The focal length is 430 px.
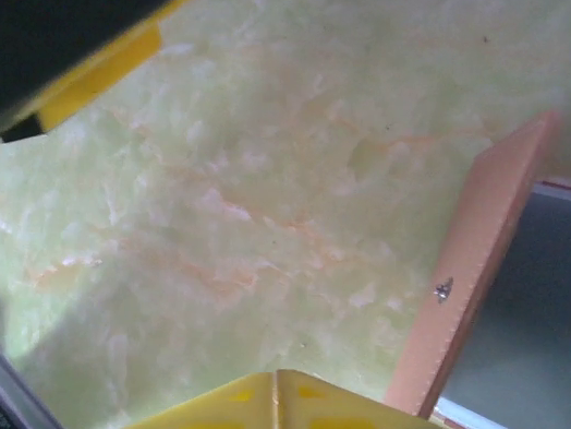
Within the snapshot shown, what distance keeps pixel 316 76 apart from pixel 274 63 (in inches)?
1.16

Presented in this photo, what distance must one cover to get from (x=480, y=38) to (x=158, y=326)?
228 millimetres

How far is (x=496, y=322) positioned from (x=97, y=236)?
250mm

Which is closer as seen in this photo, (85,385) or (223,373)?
(223,373)

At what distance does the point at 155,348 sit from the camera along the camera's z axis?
0.254m

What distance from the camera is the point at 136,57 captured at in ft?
0.575

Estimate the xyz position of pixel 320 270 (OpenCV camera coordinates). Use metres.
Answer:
(0.017, 0.027, 0.210)

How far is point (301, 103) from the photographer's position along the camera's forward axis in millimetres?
228

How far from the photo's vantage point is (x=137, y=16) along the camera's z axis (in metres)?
0.065

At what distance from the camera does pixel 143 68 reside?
29.3 cm

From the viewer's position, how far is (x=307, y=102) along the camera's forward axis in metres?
0.226

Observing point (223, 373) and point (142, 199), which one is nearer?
point (223, 373)

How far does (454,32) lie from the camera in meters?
0.195

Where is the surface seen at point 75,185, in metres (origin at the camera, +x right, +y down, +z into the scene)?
(-0.158, -0.022, 0.313)

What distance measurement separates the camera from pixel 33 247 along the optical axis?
32.9 cm

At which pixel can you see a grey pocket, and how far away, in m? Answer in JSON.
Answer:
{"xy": [536, 311], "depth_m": 0.162}

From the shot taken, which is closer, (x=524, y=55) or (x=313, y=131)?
(x=524, y=55)

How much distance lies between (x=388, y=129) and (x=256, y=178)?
0.075 metres
